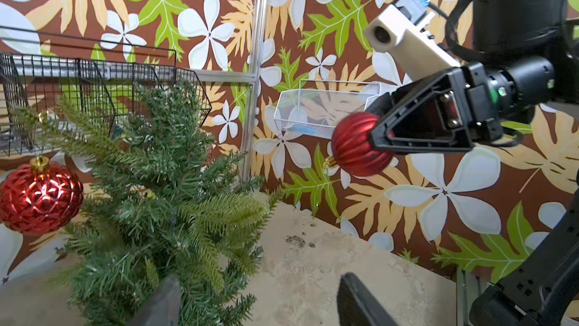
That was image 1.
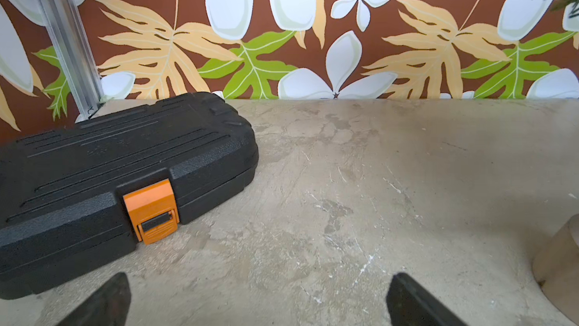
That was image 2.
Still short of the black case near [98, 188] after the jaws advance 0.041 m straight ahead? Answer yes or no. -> Yes
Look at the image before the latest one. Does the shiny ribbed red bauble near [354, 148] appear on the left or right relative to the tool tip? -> Right
